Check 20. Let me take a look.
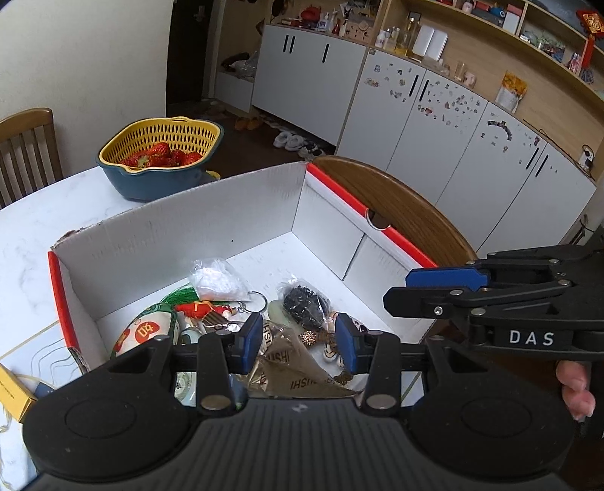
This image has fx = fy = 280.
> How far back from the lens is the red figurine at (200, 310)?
~25.2 cm
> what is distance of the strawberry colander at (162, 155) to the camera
~37.2 cm
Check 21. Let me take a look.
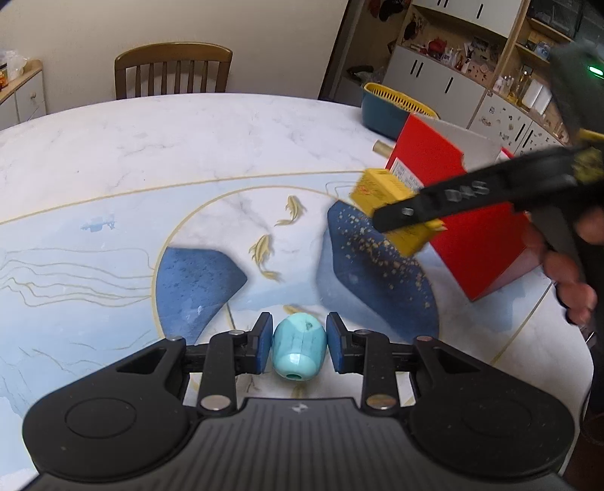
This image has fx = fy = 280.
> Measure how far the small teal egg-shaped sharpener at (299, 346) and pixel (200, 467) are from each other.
~9.4 cm
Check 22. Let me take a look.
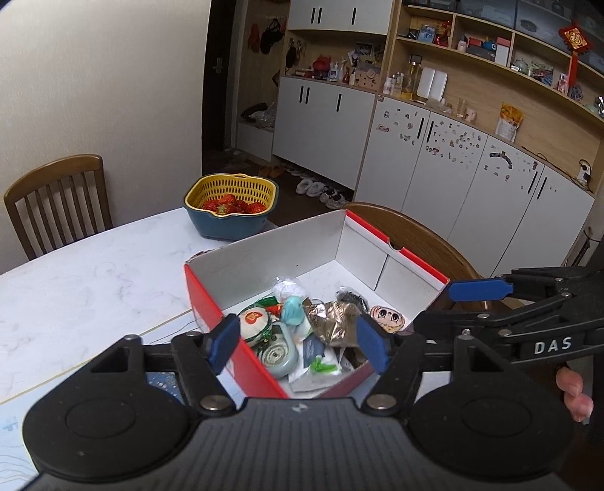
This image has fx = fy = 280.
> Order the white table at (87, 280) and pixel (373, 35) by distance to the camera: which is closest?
the white table at (87, 280)
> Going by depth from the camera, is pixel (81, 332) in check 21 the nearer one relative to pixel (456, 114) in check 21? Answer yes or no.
yes
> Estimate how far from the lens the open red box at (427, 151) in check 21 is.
~28.7 cm
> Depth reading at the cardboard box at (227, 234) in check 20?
~30.3 cm
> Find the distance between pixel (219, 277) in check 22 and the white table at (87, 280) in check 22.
~26.8 cm
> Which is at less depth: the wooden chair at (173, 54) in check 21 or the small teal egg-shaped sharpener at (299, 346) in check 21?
the small teal egg-shaped sharpener
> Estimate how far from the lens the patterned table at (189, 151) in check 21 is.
~31.6 cm
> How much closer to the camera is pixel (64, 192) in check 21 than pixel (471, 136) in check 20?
107.8 cm
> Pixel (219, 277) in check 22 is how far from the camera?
~36.0 cm
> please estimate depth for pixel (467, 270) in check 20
~16.2 cm
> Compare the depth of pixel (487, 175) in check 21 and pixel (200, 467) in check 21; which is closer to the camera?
pixel (200, 467) in check 21
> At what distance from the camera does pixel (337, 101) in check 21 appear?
~286.0 cm
